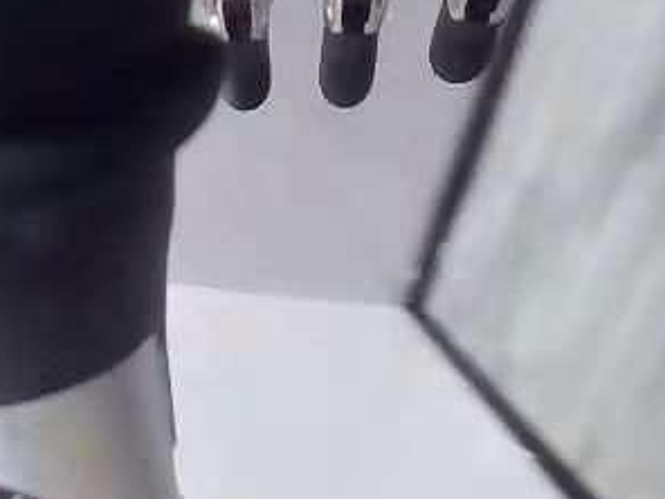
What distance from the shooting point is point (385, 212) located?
51.29 inches

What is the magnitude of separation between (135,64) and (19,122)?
0.41 inches

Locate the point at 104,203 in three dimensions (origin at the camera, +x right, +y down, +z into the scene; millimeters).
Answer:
(-21, -4, 60)

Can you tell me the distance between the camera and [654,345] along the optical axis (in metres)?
0.932

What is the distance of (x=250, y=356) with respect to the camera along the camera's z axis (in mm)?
1055

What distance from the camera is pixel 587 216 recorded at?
1.064m

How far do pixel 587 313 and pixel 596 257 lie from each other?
0.081 metres

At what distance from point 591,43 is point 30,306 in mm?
1163

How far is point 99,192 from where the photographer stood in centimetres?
5.8

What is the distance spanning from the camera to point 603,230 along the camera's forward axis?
1.035 m

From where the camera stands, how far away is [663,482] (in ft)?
2.932

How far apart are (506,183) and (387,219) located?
8.60 inches

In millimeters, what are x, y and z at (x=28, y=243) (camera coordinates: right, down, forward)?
(-27, -1, 58)

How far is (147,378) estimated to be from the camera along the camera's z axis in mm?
81

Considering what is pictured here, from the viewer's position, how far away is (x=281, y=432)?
89.3cm

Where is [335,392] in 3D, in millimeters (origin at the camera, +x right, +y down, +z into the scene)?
(2, 212, 1012)

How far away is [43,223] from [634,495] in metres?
1.014
